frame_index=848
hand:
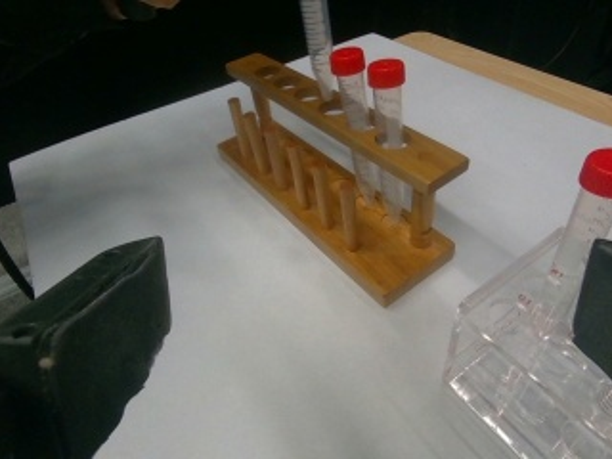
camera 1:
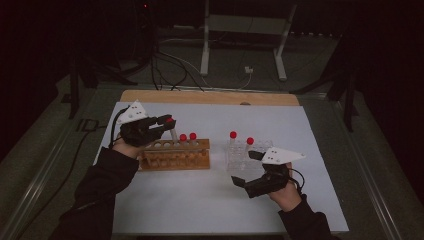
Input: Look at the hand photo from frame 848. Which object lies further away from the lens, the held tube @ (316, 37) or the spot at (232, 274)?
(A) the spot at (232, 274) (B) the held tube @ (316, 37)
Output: A
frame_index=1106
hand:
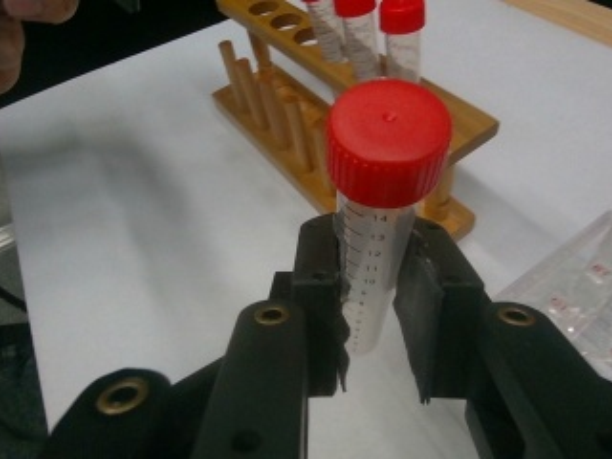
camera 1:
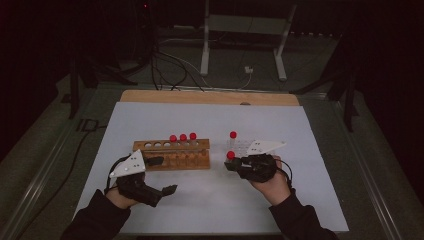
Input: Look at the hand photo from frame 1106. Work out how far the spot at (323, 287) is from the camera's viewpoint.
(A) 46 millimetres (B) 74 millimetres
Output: B
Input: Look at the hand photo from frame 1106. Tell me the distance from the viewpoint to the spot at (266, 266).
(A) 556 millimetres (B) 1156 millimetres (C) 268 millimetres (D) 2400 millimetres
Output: C
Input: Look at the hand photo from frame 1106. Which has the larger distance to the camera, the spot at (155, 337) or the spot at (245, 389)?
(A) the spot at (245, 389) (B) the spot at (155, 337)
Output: B
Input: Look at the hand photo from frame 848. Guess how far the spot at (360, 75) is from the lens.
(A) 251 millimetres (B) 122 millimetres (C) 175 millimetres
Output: A
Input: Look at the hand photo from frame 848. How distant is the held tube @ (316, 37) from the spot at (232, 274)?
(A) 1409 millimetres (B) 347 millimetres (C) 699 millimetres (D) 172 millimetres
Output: D
